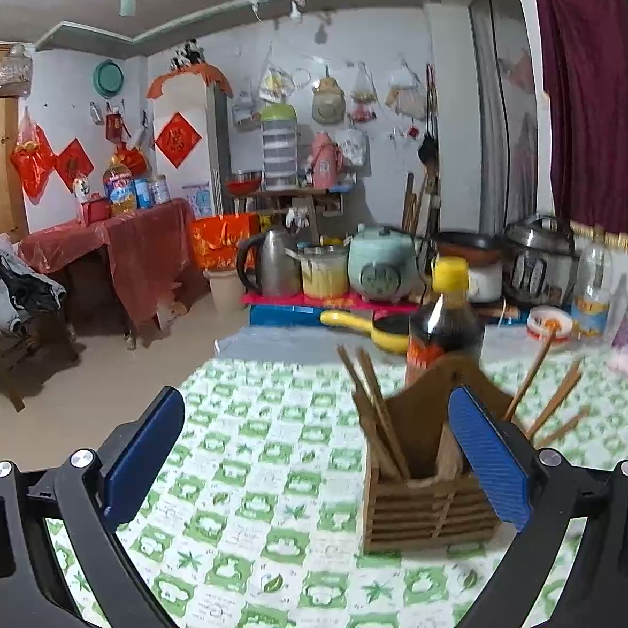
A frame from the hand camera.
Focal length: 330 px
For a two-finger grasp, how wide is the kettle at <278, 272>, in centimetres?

Looks like 19.8 cm.

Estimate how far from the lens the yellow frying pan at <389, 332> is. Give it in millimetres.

704 mm, roughly.

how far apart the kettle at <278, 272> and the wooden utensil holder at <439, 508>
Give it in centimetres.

It's about 89.9 cm.

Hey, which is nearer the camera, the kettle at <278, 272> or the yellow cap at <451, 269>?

Pretty sure it's the yellow cap.

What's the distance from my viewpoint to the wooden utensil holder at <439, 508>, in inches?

Roughly 9.0 in from the viewpoint.

